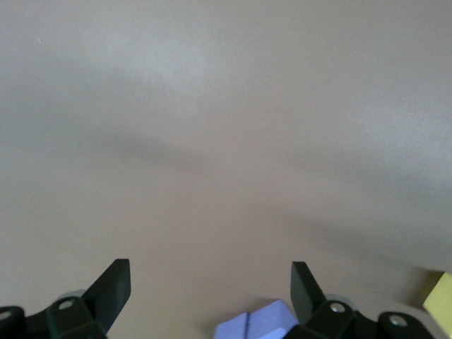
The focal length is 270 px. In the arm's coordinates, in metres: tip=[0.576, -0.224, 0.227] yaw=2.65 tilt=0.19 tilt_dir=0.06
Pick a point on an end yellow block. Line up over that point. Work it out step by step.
End yellow block: pixel (438, 301)
Going straight down, the gripper lands at: (247, 185)
Gap right in the picture ≈ 0.256 m
Gap up in the picture ≈ -0.150 m
Picture right, in the arm's axes = (cos(yaw), sin(yaw)) = (cos(2.65), sin(2.65)) = (-0.882, 0.472)
Picture up, in the arm's axes = (-sin(yaw), cos(yaw)) = (-0.472, -0.882)
Move = gap right * picture right + gap up * picture up = 0.256 * (-0.882, 0.472) + (-0.150) * (-0.472, -0.882) = (-0.155, 0.253) m
New position = tip + move = (0.576, -0.224) + (-0.155, 0.253) = (0.421, 0.029) m
Distance to move = sqrt((-0.155)^2 + 0.253^2) = 0.297 m
Lined up already (within 0.02 m)? 0.297 >= 0.02, so no
